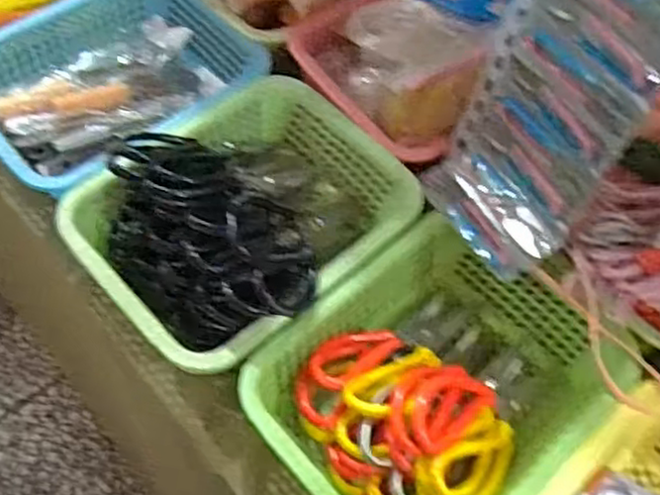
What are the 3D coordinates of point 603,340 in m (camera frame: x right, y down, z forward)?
(0.224, 0.076, 0.640)

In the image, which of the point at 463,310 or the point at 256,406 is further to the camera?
the point at 463,310

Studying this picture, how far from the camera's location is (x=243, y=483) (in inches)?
23.73

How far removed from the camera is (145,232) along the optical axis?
64.0 cm

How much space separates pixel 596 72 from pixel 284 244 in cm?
28.2

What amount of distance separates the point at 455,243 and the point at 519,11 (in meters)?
0.23

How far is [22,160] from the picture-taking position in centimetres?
66.2

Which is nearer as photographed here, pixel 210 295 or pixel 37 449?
pixel 210 295

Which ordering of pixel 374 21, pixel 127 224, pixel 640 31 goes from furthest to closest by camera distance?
pixel 374 21
pixel 127 224
pixel 640 31

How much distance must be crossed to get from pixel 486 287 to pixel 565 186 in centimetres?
14.1

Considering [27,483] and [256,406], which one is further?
[27,483]

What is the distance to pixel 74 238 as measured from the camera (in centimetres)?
60.6

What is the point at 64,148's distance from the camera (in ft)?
2.32

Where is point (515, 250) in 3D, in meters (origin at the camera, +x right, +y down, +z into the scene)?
(0.162, 0.002, 0.669)

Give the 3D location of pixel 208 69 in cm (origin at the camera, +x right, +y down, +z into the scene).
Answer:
(-14.7, -21.3, 83.8)

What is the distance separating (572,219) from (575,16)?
174 mm

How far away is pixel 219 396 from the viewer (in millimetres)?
647

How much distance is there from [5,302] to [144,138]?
21.59 inches

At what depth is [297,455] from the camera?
0.56m

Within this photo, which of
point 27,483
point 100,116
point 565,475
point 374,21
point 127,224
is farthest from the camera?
point 27,483

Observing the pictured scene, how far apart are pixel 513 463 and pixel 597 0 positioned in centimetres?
36.8

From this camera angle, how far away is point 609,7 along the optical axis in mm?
539

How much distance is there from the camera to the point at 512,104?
666 millimetres
